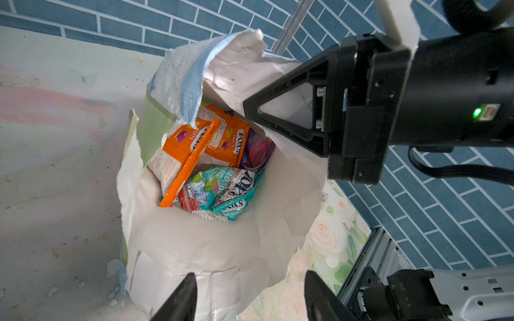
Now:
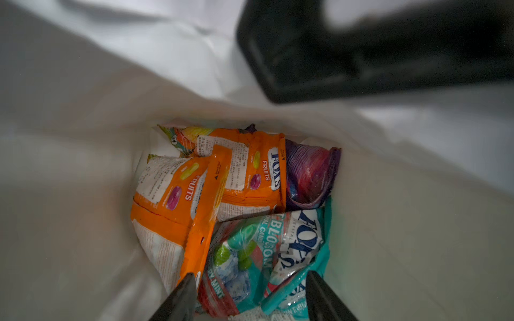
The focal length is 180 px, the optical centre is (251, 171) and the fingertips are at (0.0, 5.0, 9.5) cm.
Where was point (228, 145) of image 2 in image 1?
[219, 118]
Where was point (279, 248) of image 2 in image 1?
[229, 185]
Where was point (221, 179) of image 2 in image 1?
[212, 136]
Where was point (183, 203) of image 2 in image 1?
[187, 140]
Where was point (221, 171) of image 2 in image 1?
[213, 131]
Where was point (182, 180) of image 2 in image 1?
[189, 128]
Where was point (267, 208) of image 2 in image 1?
[227, 164]
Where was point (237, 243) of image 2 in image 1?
[207, 175]
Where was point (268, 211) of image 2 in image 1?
[228, 166]
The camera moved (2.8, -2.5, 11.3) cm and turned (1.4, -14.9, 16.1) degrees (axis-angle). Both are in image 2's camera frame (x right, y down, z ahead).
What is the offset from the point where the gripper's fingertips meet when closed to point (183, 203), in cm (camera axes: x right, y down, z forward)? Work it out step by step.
Match in image 1: (187, 140)
Lens distortion: small
Without the rotation = (187, 140) rotated by (-1.4, 14.9, -16.1) degrees = (231, 158)
Disparity in x = 231 - 183 = 48 px
Pixels from centre = 231 - 251 = -20 px
Depth = (focal length * move right - pixels from centre * move ahead) / disparity = (180 * 2.8 - (-20) * 11.3) / 48 = (504 - (-226)) / 48 = 730 / 48 = 15.2 cm
Right of the camera ~ -5.7 cm
Down from the camera ~ 2.5 cm
Offset = (right, down, depth) - fingertips = (-5.7, 2.5, 15.2) - (0.0, 5.0, 9.5) = (-5.7, -2.5, 5.7) cm
If I closed now, would that point be between the fingertips? no
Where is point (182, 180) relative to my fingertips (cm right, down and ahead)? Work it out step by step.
Match in image 1: (189, 128)
Lens distortion: small
Without the rotation = (189, 128) rotated by (-1.4, 14.9, -16.1) degrees = (230, 146)
Disparity in x = 230 - 182 = 48 px
Pixels from centre = 230 - 251 = -21 px
Depth = (focal length * move right - pixels from centre * move ahead) / disparity = (180 * 2.8 - (-21) * 11.3) / 48 = (504 - (-237.3)) / 48 = 741.3 / 48 = 15.4 cm
Right of the camera = (x - centre x) * depth / focal length = (182 - 251) * 15.4 / 180 = -5.9 cm
Down from the camera = (y - centre y) * depth / focal length = (180 - 171) * 15.4 / 180 = 0.8 cm
Offset = (right, down, depth) - fingertips = (-5.9, 0.8, 15.4) - (0.0, 5.0, 9.5) = (-5.9, -4.2, 5.9) cm
If I closed now, would that point be between the fingertips? no
